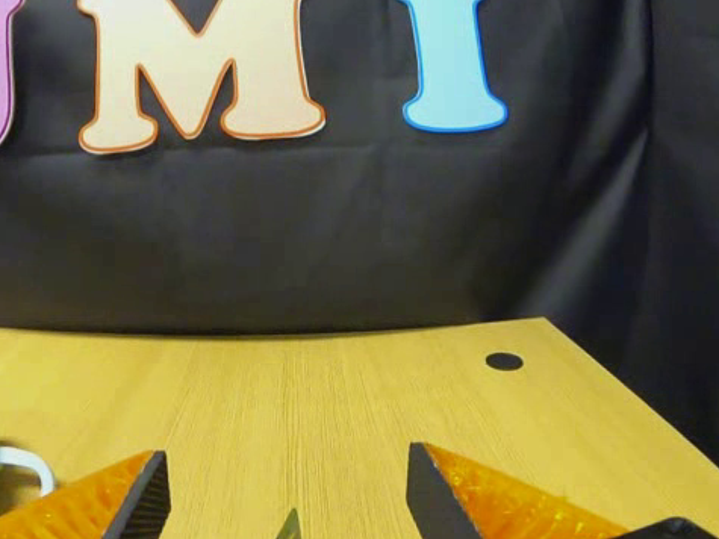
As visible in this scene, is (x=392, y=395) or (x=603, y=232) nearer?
(x=392, y=395)

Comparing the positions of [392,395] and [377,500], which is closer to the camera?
[377,500]

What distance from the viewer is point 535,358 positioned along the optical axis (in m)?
0.686

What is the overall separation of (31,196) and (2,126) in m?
0.144

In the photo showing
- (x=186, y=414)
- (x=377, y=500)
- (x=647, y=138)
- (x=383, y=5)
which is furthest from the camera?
(x=647, y=138)

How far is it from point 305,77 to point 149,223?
1.140ft

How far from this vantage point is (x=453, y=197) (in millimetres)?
750

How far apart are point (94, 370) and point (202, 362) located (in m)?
0.158

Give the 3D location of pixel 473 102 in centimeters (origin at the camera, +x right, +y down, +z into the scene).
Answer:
(18.7, -29.4, 71.4)

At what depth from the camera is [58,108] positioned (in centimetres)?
61.3

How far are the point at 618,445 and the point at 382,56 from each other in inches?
26.94

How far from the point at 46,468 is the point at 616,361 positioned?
38.67 inches

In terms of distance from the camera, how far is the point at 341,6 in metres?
0.660

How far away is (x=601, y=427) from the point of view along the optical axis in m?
0.498

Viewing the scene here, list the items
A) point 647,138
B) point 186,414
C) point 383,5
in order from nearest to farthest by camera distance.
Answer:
1. point 186,414
2. point 383,5
3. point 647,138

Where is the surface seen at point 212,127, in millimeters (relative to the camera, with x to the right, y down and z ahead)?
(-214, -239, 669)

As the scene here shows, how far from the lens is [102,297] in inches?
27.65

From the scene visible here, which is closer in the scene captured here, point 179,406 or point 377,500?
point 377,500

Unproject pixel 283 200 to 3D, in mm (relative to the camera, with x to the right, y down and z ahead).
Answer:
(-112, -117, 712)

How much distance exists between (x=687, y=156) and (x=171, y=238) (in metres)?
0.917

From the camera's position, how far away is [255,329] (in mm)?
756

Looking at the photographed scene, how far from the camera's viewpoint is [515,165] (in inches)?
29.47

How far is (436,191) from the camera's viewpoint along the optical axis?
2.441 feet
